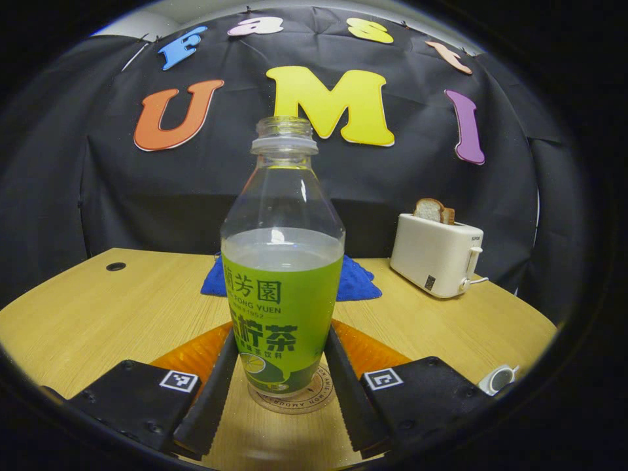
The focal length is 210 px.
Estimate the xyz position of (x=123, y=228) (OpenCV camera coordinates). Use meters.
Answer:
(-0.555, -0.027, 0.419)

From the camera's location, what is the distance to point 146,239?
1.447ft

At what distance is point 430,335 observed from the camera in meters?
0.23

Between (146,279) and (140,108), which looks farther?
(140,108)

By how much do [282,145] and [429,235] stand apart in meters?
0.37

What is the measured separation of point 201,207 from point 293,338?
0.46 m

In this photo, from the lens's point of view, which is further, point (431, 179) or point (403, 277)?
point (431, 179)

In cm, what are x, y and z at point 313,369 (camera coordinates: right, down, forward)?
(0.4, 10.2, 11.3)

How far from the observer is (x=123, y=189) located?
388 mm

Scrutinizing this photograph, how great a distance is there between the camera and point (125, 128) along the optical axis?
34.6 cm

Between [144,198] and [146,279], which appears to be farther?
[144,198]

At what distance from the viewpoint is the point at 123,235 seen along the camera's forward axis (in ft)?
1.39

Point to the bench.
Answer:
(108, 314)

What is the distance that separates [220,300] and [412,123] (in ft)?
2.23

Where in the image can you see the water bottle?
[282, 275]

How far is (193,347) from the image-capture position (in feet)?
0.28

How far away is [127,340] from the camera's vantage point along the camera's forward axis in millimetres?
139

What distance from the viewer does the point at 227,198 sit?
1.475 ft

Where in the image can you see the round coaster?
(295, 400)

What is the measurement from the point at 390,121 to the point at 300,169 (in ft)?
1.78
